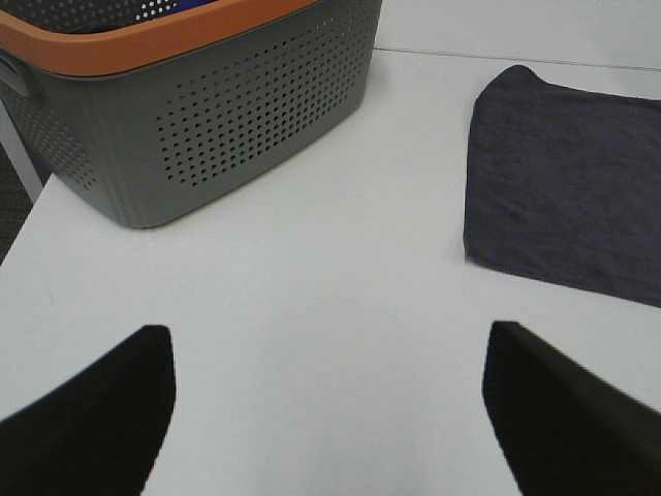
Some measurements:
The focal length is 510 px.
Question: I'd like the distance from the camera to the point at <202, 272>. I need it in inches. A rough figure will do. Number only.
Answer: 17

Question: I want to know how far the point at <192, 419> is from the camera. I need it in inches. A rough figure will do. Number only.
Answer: 14

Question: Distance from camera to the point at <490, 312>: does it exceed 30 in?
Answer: no

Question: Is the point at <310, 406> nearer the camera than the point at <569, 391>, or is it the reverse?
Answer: point at <569, 391>

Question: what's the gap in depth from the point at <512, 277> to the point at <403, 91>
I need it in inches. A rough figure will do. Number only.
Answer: 7

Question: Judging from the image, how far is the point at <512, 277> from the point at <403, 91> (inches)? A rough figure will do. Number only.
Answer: 12

